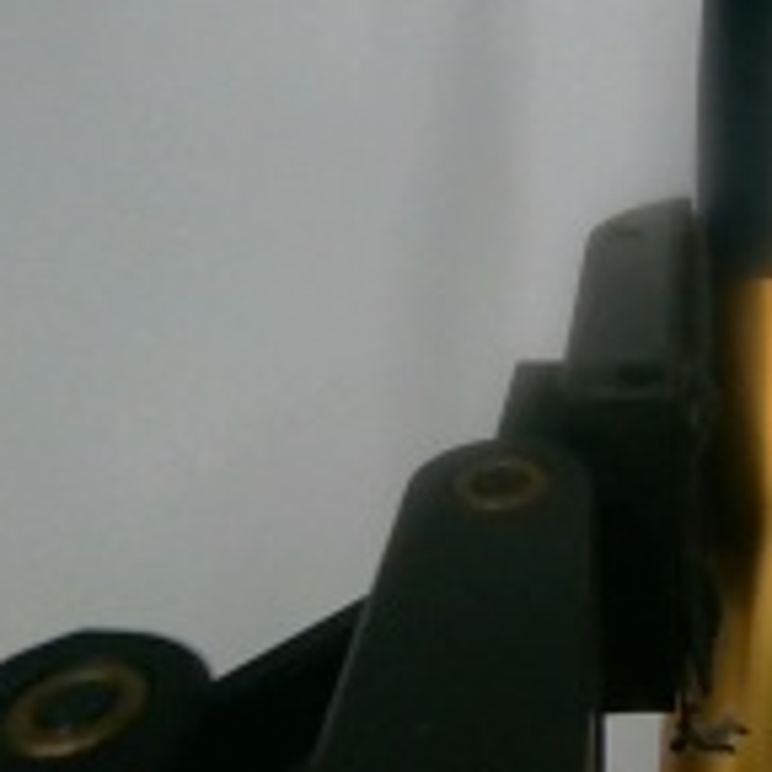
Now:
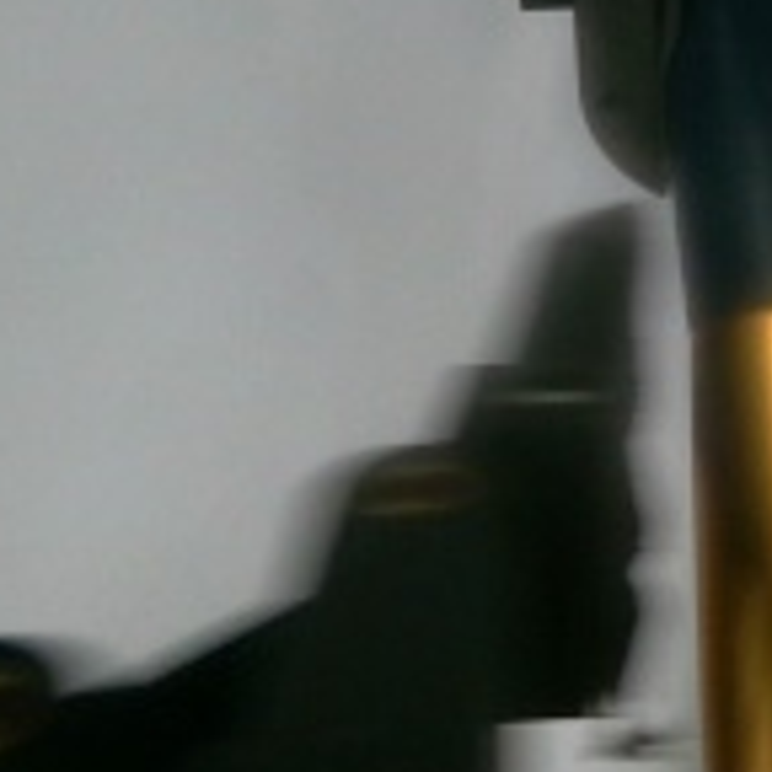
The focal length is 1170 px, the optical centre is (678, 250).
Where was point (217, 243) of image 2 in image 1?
out of view
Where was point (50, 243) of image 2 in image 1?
out of view
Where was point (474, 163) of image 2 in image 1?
out of view
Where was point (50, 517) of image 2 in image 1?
out of view
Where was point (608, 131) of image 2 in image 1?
moved
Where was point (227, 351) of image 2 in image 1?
out of view
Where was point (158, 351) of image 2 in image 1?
out of view
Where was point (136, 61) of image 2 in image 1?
out of view
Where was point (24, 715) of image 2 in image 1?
on the gripper
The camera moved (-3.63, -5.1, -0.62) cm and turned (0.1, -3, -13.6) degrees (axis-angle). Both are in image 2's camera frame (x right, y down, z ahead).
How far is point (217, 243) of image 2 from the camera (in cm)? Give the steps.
Same point in image 1: out of view, so can't triangulate
Estimated depth ≈ 18.7 cm
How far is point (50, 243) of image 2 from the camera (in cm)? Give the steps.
Same point in image 1: out of view, so can't triangulate
Estimated depth ≈ 18.4 cm
